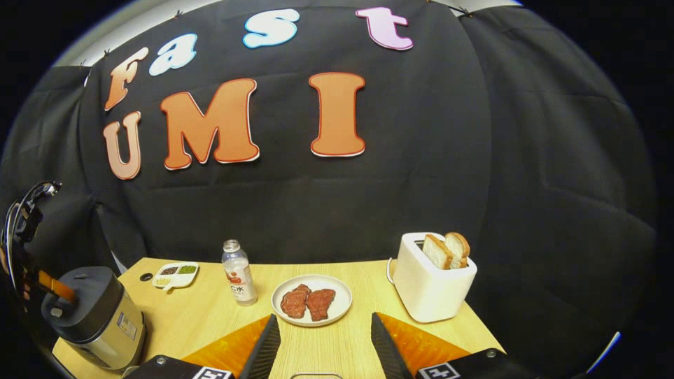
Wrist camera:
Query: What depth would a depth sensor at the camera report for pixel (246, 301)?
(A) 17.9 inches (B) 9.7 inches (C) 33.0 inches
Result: (A) 17.9 inches
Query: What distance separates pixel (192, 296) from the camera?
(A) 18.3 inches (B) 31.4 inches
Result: (A) 18.3 inches
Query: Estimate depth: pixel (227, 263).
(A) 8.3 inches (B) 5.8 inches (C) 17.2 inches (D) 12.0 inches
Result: (C) 17.2 inches
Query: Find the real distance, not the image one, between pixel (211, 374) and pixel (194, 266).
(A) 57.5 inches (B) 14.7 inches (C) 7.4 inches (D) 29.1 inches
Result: (D) 29.1 inches
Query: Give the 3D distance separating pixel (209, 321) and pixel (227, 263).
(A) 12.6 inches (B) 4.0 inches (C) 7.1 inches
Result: (C) 7.1 inches
